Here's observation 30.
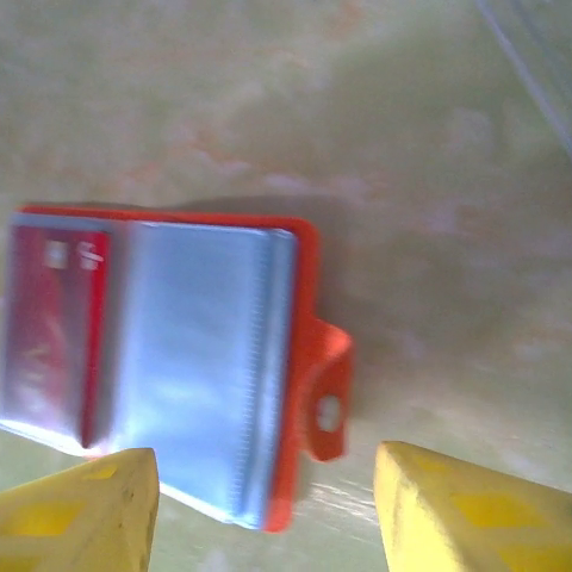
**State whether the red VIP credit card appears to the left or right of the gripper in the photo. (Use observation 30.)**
Left.

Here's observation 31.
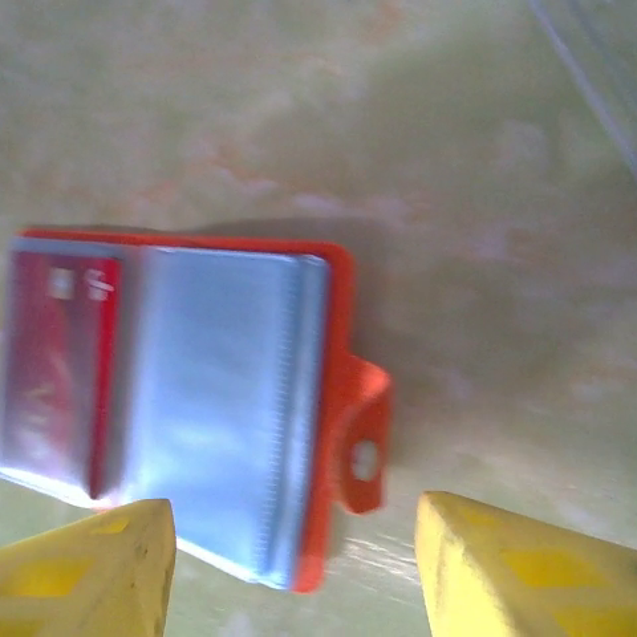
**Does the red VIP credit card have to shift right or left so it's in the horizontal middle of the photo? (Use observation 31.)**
Right.

